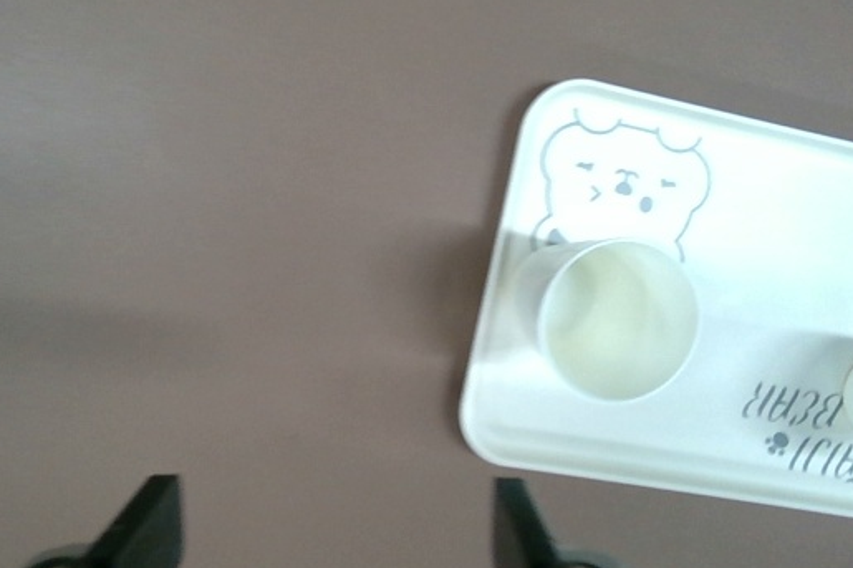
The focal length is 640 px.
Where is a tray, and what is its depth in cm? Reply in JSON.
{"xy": [568, 436], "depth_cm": 37.8}
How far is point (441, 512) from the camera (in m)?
0.383
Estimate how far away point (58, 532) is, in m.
0.363
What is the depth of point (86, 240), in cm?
34.4
